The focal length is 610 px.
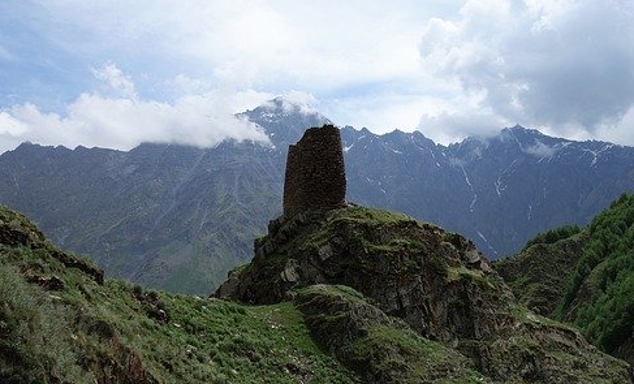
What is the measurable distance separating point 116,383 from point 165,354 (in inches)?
207

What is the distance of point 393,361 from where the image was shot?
99.3 feet

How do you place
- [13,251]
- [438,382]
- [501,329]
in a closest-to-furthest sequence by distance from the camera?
[13,251] < [438,382] < [501,329]

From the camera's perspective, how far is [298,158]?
1893 inches

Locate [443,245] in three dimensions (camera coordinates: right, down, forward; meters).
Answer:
(9.33, 3.96, 44.52)

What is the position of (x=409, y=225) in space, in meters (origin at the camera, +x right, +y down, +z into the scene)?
(6.80, 2.50, 44.41)

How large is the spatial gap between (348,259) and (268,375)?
51.3 feet

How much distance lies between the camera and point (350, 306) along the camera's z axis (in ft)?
110

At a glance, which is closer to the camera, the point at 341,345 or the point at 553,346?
the point at 341,345

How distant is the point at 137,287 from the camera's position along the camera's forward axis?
2637 centimetres

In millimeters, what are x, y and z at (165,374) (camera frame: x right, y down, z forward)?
(-4861, 5886, 19659)

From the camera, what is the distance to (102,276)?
22654 mm

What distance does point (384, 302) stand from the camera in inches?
1524

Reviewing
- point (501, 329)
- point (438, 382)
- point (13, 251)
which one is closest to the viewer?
point (13, 251)

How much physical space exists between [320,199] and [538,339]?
61.0 ft

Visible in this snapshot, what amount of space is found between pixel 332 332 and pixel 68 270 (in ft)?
51.2

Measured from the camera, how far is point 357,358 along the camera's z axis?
3060 centimetres

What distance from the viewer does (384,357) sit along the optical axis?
30.5 meters

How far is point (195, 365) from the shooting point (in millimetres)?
22100

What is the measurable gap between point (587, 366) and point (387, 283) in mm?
15136

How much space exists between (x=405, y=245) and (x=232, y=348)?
18.3 metres

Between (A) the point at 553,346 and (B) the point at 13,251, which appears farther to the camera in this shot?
(A) the point at 553,346

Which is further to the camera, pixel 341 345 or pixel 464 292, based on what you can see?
pixel 464 292
